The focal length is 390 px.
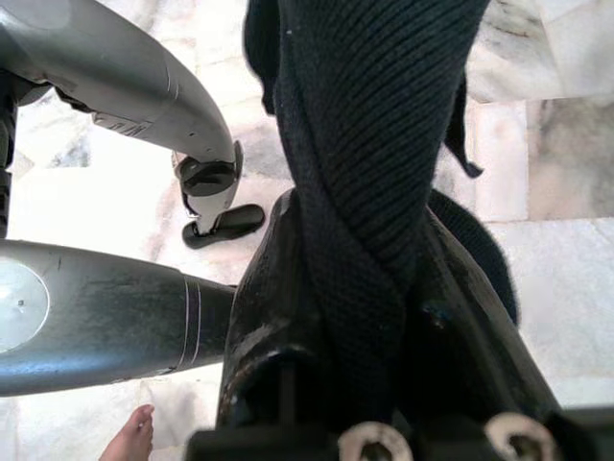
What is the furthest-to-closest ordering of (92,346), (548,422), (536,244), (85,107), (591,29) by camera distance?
(591,29) > (536,244) > (85,107) > (92,346) > (548,422)

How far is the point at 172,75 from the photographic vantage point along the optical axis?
360 mm

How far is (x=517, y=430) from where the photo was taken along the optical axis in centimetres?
6.3

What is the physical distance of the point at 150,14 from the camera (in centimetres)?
110.5

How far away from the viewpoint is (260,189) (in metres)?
0.894

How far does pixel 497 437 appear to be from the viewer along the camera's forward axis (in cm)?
6.2

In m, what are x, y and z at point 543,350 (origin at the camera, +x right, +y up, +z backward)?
(0.468, -0.245, -0.763)

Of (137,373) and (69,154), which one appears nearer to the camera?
(137,373)

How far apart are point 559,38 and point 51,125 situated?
4.380 ft

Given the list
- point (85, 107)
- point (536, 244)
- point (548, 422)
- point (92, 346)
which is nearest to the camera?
point (548, 422)

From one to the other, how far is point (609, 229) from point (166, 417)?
1.007 meters

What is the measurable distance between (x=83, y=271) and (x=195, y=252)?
62.9 centimetres

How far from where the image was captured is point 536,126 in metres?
0.905

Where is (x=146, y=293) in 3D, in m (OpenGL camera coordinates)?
(-0.113, -0.047, -0.271)

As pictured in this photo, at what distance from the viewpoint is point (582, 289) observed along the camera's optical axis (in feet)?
2.589

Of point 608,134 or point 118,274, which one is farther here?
point 608,134

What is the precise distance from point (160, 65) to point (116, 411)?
0.738 m

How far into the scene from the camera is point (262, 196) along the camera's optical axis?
2.914ft

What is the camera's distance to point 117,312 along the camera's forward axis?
0.248 meters

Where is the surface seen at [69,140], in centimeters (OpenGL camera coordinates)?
(-61.7, 22.2, -99.5)

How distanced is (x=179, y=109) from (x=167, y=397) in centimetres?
64.2

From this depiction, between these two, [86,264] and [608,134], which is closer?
[86,264]

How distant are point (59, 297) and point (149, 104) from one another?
19.9cm
